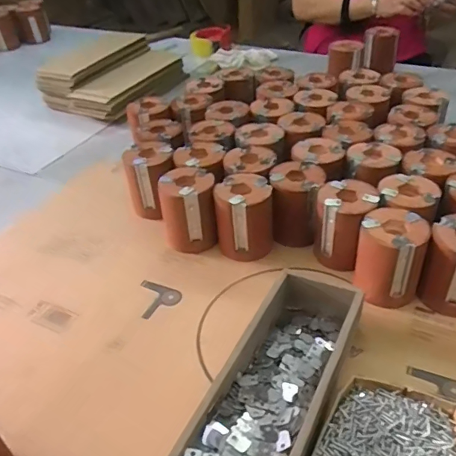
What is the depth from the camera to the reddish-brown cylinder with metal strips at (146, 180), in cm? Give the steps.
Edge pixels: (147, 142), (147, 219)
Actual span across the view ≈ 12.4 cm
Apparent span = 219 - 142 = 77 px
Focal length ≈ 480 px
Distance from the camera = focal length * actual span / apparent span = 480 * 12.4 / 77 = 77.3 cm
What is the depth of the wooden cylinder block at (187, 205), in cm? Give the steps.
Edge pixels: (185, 167), (188, 253)
Actual span across the view ≈ 12.6 cm
Apparent span = sqrt((188 - 185)^2 + (253 - 167)^2) = 86 px
Distance from the camera = focal length * actual span / apparent span = 480 * 12.6 / 86 = 70.3 cm
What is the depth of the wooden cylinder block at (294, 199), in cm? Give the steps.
Edge pixels: (300, 161), (287, 246)
Actual span across the view ≈ 12.6 cm
Apparent span = sqrt((300 - 287)^2 + (246 - 161)^2) = 86 px
Distance from the camera = focal length * actual span / apparent span = 480 * 12.6 / 86 = 70.3 cm
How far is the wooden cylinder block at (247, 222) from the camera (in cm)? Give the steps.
Edge pixels: (243, 173), (243, 261)
Actual span across the view ≈ 12.7 cm
Apparent span = 261 - 173 = 88 px
Distance from the camera = focal length * actual span / apparent span = 480 * 12.7 / 88 = 69.3 cm
